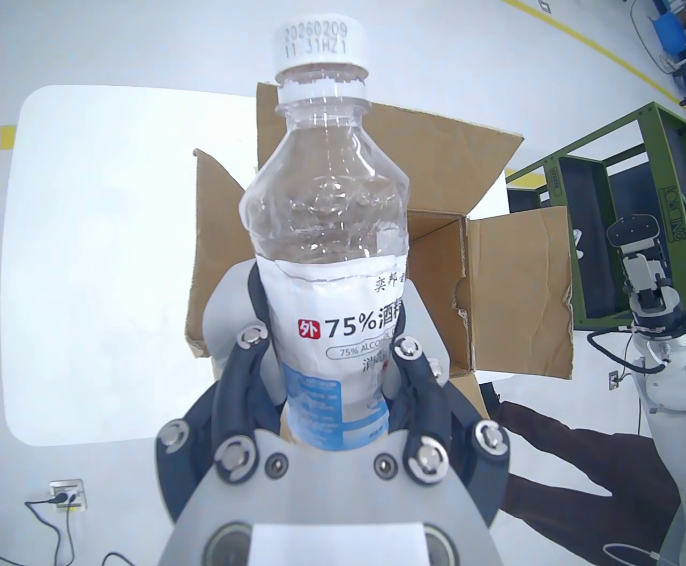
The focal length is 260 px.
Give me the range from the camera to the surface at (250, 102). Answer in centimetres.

46.9 centimetres

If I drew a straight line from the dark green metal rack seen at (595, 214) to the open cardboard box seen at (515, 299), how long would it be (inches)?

45.2 inches

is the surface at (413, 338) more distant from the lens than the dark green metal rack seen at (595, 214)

no

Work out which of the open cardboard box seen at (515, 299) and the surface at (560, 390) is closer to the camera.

the open cardboard box seen at (515, 299)

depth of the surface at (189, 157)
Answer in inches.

17.2 inches

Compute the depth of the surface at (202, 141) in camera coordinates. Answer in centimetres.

44.4 centimetres

